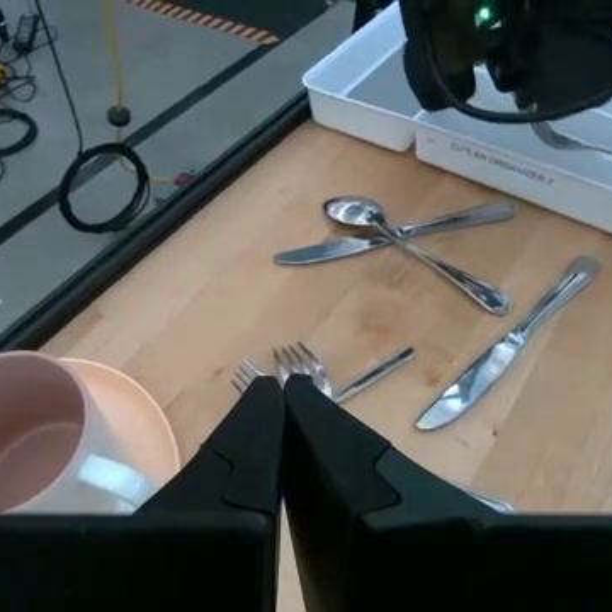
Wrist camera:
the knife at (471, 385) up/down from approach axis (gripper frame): Down 11.8 centimeters.
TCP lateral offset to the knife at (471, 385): Right 15.1 centimeters.
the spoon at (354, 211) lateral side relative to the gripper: Right.
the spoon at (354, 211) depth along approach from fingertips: 38.6 centimeters.
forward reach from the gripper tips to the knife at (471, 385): 23.6 centimeters.
